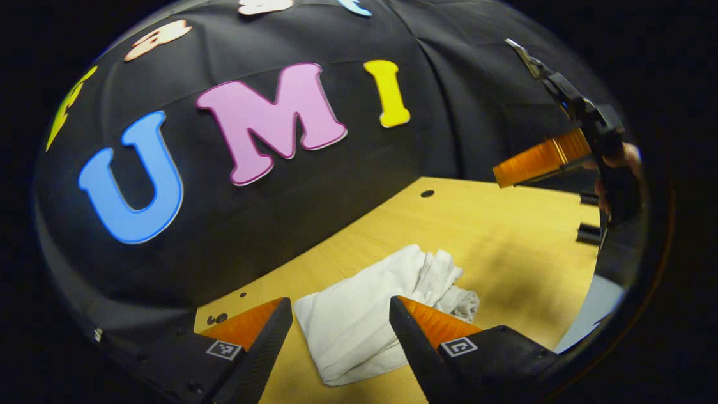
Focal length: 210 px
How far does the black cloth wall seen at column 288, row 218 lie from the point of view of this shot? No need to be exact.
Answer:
21 inches.
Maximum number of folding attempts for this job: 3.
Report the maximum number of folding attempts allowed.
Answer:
3 attempts
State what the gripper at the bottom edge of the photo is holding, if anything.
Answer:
Nothing; its jaws are open.
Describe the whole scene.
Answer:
A wide-angle view shows a white cloth item lying on a light wooden surface in front of an open gripper with orange and black jaws. Behind it is a black fabric backdrop with colorful letters, including a blue U, a pink M and a yellow I. Another orange and black gripper-like device is held up on the right.
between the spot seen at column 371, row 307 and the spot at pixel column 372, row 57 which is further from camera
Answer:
The spot at pixel column 372, row 57.
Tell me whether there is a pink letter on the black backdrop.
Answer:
Yes, there is.
